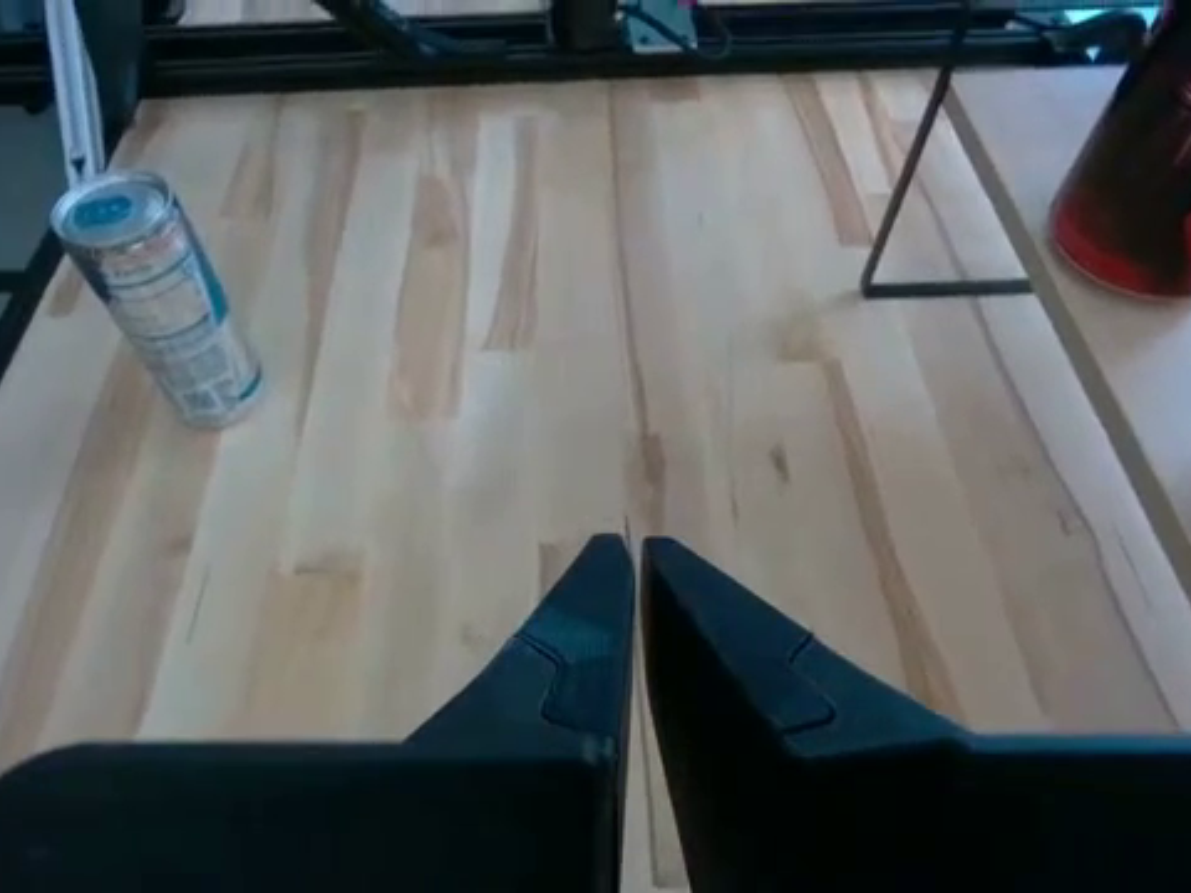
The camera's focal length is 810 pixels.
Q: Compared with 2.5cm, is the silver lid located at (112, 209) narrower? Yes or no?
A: No
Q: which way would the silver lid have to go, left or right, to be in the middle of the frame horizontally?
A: Right
